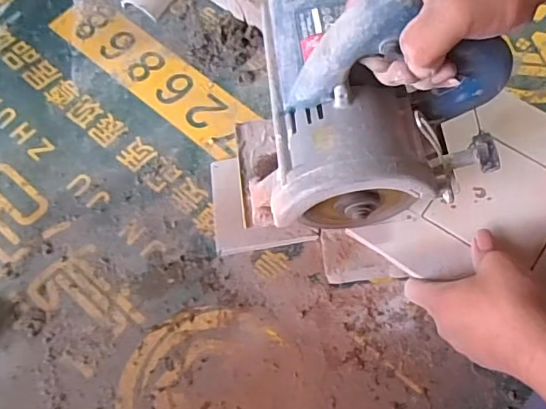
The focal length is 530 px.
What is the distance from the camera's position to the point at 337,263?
447 mm

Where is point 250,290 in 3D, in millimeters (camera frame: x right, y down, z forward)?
(-19, 81, 503)

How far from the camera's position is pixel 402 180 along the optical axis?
0.345m

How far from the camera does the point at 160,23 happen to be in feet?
2.130

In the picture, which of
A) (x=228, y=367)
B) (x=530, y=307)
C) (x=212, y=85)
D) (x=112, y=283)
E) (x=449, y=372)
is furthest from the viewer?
(x=212, y=85)

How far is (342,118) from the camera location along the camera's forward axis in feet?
1.155

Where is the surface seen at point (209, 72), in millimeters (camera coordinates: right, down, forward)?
(-67, -146, 608)

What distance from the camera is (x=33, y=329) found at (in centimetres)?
53.1

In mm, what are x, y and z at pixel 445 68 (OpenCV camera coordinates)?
(108, -86, 318)

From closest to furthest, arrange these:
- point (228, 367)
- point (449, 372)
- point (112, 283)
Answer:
point (449, 372) < point (228, 367) < point (112, 283)

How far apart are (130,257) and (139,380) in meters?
0.117

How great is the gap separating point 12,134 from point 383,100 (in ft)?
1.423

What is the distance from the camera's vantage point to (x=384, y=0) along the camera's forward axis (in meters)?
0.296

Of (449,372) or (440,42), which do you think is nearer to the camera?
(440,42)

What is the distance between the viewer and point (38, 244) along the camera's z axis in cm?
56.7

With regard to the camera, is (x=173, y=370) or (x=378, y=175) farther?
(x=173, y=370)

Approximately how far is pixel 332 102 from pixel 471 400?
0.276 m

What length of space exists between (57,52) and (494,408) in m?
0.604

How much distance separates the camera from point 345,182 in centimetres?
33.9

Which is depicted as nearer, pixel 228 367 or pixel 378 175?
pixel 378 175

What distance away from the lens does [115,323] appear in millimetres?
518

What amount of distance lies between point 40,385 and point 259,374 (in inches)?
7.76

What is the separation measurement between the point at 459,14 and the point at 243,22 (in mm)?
381
